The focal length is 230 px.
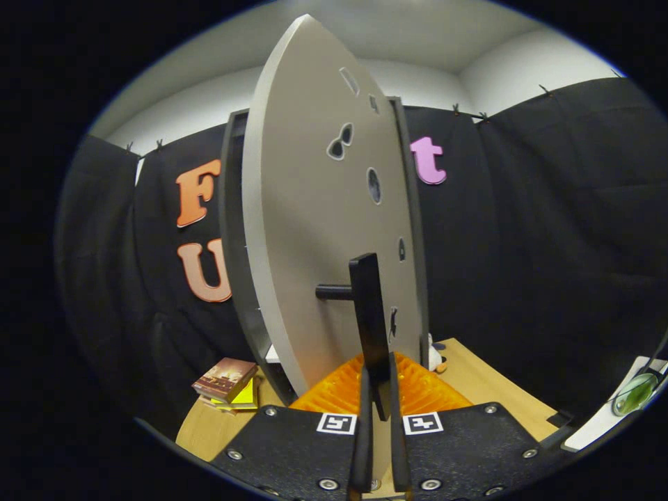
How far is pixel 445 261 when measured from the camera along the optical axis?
2.839 feet

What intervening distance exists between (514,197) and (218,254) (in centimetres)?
127.1

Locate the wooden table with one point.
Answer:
[488, 390]

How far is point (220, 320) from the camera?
91.3 cm

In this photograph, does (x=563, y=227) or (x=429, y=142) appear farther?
(x=429, y=142)

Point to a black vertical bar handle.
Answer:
[369,307]

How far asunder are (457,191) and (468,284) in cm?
47.8

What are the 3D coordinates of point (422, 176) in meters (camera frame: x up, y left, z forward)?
(0.363, -0.353, 0.858)

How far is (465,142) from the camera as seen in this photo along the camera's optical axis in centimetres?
82.5

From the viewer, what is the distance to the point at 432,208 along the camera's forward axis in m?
0.862

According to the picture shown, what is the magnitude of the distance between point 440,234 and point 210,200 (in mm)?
1002

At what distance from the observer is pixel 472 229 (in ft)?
2.755

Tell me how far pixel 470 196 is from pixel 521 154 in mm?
337

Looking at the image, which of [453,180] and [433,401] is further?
[453,180]

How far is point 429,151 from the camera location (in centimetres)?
84.8

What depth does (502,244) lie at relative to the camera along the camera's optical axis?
0.797 metres

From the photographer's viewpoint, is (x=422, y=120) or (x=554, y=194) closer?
(x=554, y=194)

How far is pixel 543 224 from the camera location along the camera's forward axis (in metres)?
0.583

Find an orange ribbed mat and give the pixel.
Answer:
(419, 390)

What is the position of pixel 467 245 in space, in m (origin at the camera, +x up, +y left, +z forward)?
(0.030, -0.562, 0.847)
